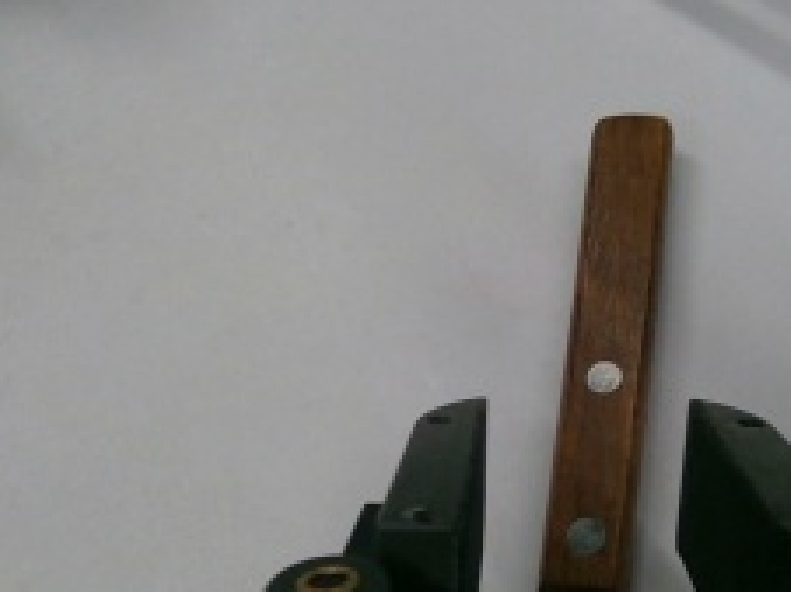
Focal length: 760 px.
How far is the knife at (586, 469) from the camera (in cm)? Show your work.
True size ≈ 1.3 cm
Opposite edges: (555, 466), (639, 474)
Apparent size = √((639 − 555)² + (474 − 466)²) = 84 px
Distance from the camera = focal length × true size ÷ apparent size = 760 × 1.3 ÷ 84 = 11.8 cm
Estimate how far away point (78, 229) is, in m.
0.178
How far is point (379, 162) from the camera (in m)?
0.174
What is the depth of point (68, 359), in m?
0.160
